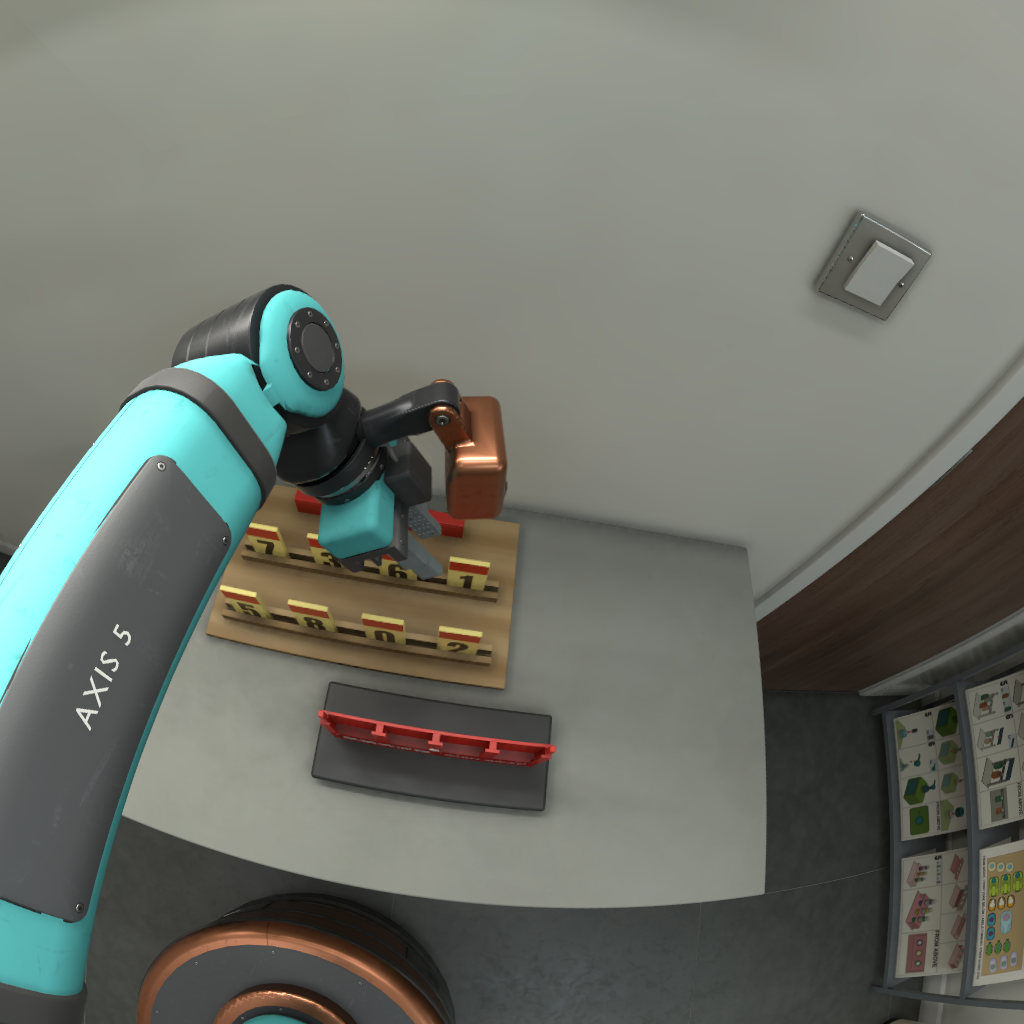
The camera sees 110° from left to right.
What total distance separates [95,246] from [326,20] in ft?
1.131

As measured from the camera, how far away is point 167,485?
175 millimetres

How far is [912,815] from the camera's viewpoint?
114.3 cm

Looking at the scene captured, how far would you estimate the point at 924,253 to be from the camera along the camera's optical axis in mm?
317

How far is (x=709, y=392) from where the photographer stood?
0.511 metres

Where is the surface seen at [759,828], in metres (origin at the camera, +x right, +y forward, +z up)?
(0.305, 0.526, -0.390)

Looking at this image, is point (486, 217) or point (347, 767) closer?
point (486, 217)

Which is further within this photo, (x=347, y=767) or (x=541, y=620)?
(x=541, y=620)

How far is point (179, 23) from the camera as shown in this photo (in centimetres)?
21.7

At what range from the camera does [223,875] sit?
3.123 feet

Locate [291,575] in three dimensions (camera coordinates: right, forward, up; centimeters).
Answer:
(-26.7, 60.2, -7.7)

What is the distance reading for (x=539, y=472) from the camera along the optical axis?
65.4 centimetres

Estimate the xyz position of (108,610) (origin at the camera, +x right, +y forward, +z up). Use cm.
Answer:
(-13.7, 14.2, -3.3)

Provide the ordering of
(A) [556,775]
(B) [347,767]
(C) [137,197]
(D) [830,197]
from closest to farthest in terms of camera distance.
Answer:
(D) [830,197] < (C) [137,197] < (B) [347,767] < (A) [556,775]

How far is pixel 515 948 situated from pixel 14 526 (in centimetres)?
174.8

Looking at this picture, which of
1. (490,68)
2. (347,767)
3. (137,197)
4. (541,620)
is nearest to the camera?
(490,68)

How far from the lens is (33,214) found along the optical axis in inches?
13.20

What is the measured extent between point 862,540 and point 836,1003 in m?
1.536

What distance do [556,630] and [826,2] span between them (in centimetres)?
67.0

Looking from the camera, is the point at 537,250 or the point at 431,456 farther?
the point at 431,456

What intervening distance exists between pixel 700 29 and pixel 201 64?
0.360m

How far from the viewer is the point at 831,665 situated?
123.9cm

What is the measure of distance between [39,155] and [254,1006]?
1.138 m
